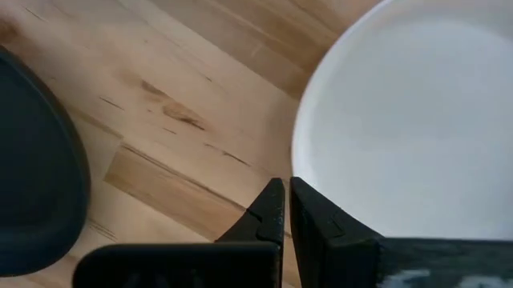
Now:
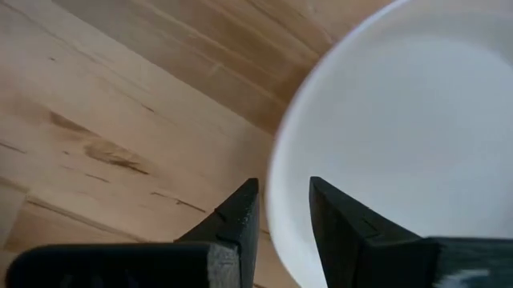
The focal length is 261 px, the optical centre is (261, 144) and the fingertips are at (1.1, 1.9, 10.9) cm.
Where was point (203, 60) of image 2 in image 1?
[250, 42]
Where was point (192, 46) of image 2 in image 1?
[243, 32]
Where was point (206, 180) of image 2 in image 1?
[246, 136]
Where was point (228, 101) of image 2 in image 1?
[265, 73]
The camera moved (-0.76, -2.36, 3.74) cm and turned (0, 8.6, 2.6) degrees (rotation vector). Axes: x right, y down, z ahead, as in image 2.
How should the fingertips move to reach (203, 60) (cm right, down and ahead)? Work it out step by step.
Match in image 1: (250, 42)
Lens distortion: small, but the point shifts too little to triangulate reliably
Depth by eye ≈ 11.8 cm
Right of the camera = (x - centre x) × depth / focal length = (203 - 261) × 11.8 / 261 = -2.6 cm
Down from the camera = (y - centre y) × depth / focal length = (60 - 144) × 11.8 / 261 = -3.8 cm
Offset = (right, down, depth) - fingertips = (-2.6, -3.8, 11.8) - (1.1, 1.9, 10.9) = (-3.7, -5.7, 0.9) cm
If I closed now, would that point be between the fingertips? no
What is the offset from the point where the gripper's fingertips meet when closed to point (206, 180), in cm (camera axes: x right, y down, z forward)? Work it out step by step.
Match in image 1: (246, 136)
Lens distortion: small
With the camera's turn undone = (246, 136) rotated by (0, -8.6, -2.6) degrees = (206, 137)
Disparity in y = 137 - 180 = -43 px
Pixels from centre = 137 - 144 = -7 px
Depth = (focal length × move down - pixels from centre × move ahead) / disparity = (261 × (-2.36) - (-7) × 3.74) / (-43) = (-615.96 - (-26.18)) / (-43) = -589.78 / (-43) = 13.7 cm
Right of the camera = (x - centre x) × depth / focal length = (206 - 261) × 13.7 / 261 = -2.9 cm
Down from the camera = (y - centre y) × depth / focal length = (180 - 144) × 13.7 / 261 = 1.9 cm
Offset = (right, down, depth) - fingertips = (-2.9, 1.9, 13.7) - (1.1, 1.9, 10.9) = (-4.0, 0.0, 2.8) cm
If I closed now, would that point be between the fingertips? no
